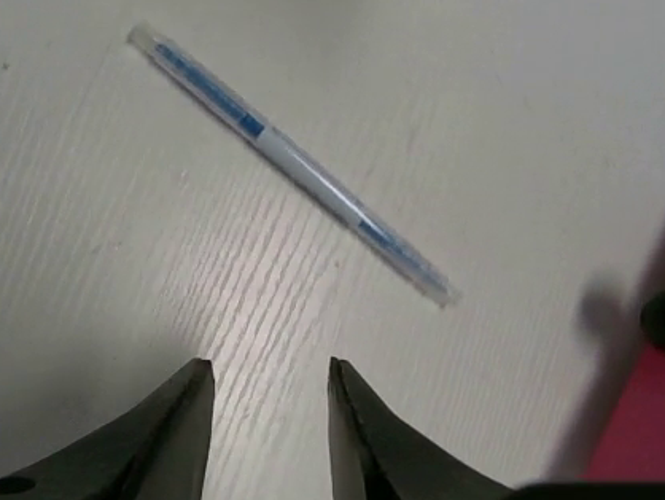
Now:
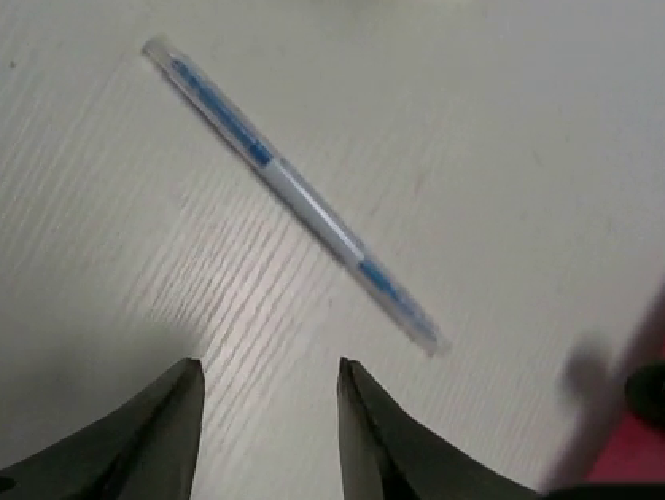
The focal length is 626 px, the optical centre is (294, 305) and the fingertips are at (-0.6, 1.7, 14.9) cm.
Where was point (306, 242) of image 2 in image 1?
[307, 207]
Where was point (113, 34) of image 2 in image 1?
[97, 26]
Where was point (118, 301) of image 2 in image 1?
[132, 281]
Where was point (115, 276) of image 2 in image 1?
[126, 257]
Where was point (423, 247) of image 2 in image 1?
[423, 201]
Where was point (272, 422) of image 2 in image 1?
[293, 386]
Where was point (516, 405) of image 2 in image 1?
[533, 348]
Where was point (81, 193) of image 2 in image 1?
[84, 182]
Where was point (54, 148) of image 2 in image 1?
[53, 142]
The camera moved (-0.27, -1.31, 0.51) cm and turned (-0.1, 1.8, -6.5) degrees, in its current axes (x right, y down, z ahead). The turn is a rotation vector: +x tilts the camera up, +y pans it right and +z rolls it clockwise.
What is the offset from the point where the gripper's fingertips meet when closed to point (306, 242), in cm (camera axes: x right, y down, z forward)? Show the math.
Match in image 1: (307, 207)
Lens distortion: small
With the camera's turn undone = (307, 207) rotated by (0.1, -1.8, 6.5) degrees = (298, 207)
Disparity in y = 207 - 242 = -35 px
Pixels from centre = 207 - 305 = -98 px
Depth = (focal length * move down - pixels from centre * move ahead) / disparity = (626 * (-1.31) - (-98) * 0.51) / (-35) = (-820.06 - (-49.98)) / (-35) = -770.08 / (-35) = 22.0 cm
Right of the camera = (x - centre x) * depth / focal length = (306 - 294) * 22.0 / 626 = 0.4 cm
Down from the camera = (y - centre y) * depth / focal length = (242 - 305) * 22.0 / 626 = -2.2 cm
From the fingertips = (right, down, depth) - fingertips = (0.4, -2.2, 22.0) - (-0.6, 1.7, 14.9) = (1.0, -3.9, 7.1) cm
Between the fingers? no
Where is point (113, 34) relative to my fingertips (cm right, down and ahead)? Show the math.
Match in image 1: (97, 26)
Lens distortion: small
With the camera's turn undone = (97, 26) rotated by (0.1, -1.8, 6.5) degrees = (108, 0)
Disparity in y = 0 - 34 = -34 px
Pixels from centre = 0 - 305 = -305 px
Depth = (focal length * move down - pixels from centre * move ahead) / disparity = (626 * (-1.31) - (-305) * 0.51) / (-34) = (-820.06 - (-155.55)) / (-34) = -664.51 / (-34) = 19.5 cm
Right of the camera = (x - centre x) * depth / focal length = (113 - 294) * 19.5 / 626 = -5.6 cm
Down from the camera = (y - centre y) * depth / focal length = (34 - 305) * 19.5 / 626 = -8.4 cm
From the fingertips = (right, down, depth) - fingertips = (-5.6, -8.4, 19.5) - (-0.6, 1.7, 14.9) = (-5.0, -10.1, 4.6) cm
Between the fingers? no
